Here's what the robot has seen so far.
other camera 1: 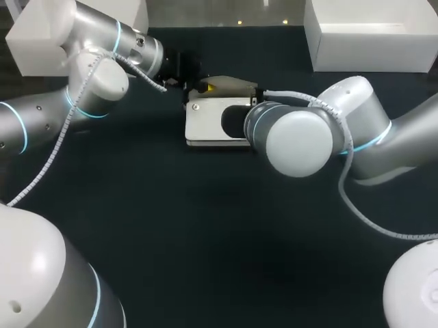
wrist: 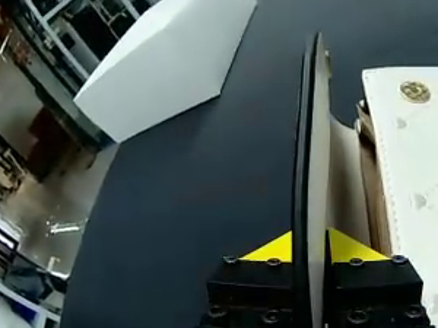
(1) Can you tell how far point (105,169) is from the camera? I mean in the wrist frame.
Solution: ~3.03 metres
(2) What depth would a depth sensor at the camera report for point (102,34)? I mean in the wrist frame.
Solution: ~3.30 metres
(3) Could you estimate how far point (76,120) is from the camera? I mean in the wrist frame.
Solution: ~3.35 metres
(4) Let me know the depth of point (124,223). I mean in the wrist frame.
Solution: ~0.46 metres
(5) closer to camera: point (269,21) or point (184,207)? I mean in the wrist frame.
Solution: point (184,207)
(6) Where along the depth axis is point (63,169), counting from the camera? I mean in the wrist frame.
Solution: ~4.08 metres
